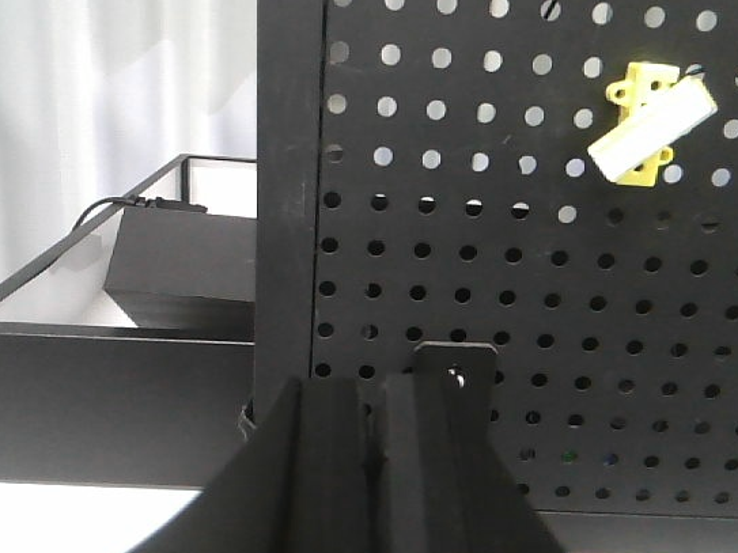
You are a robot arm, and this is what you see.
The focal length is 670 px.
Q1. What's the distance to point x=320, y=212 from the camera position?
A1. about 0.220 m

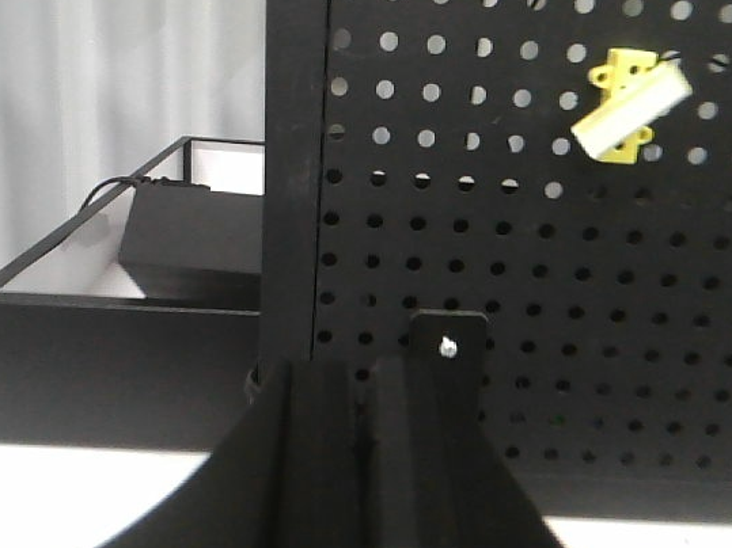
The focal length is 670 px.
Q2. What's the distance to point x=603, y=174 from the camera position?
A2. about 0.237 m

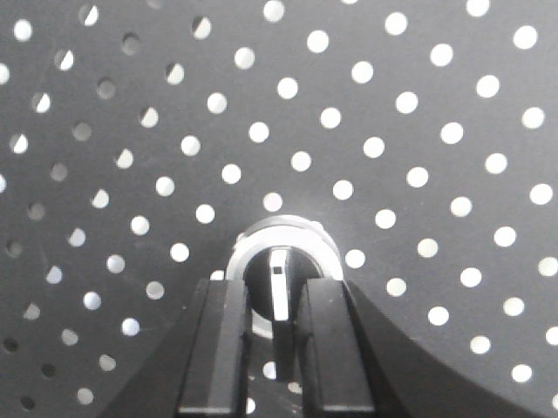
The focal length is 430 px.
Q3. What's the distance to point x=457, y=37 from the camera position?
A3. about 0.138 m

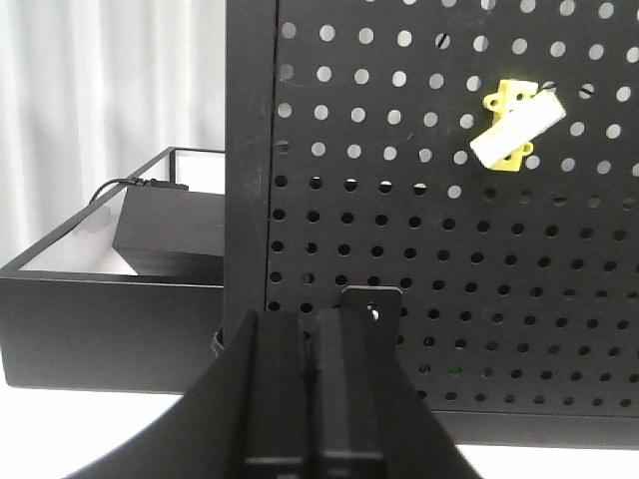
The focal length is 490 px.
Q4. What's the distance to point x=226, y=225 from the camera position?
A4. about 0.221 m

